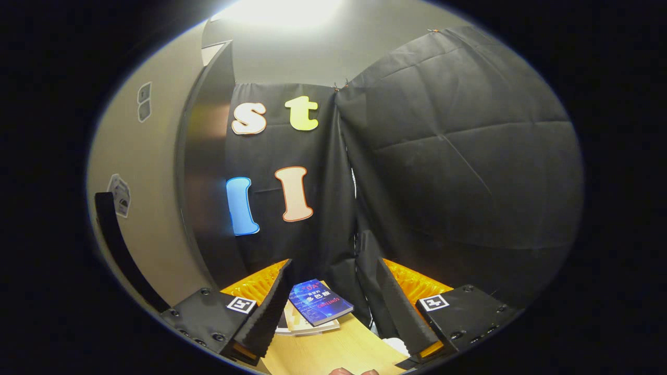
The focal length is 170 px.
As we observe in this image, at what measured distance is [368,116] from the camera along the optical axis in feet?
2.229

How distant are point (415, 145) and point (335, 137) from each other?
477mm

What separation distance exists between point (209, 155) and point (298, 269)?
0.735 m

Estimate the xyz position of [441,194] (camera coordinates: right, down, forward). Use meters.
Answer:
(0.326, 0.008, 0.444)

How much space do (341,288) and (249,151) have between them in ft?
3.059

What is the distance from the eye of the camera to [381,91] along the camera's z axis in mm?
603

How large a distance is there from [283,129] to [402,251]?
2.732 feet

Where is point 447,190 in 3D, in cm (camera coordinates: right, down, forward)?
(33.7, -0.4, 42.7)

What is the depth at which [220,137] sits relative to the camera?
15.48 inches

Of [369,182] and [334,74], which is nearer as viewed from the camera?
[369,182]

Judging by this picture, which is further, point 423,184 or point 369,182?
point 369,182

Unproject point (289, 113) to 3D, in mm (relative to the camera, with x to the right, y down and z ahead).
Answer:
(-244, -477, 795)

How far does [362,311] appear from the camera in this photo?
73.4 centimetres

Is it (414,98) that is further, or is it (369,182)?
(369,182)

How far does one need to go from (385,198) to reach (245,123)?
0.743m

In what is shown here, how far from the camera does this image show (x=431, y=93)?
0.420 metres

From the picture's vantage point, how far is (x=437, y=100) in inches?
16.00

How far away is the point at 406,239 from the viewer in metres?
0.572

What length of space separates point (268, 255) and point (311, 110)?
0.900 meters

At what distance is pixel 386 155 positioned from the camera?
24.11 inches

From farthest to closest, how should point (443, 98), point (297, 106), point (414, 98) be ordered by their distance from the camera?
point (297, 106) > point (414, 98) > point (443, 98)

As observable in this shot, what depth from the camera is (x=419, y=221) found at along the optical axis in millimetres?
521

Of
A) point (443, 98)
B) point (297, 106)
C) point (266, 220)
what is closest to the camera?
point (443, 98)
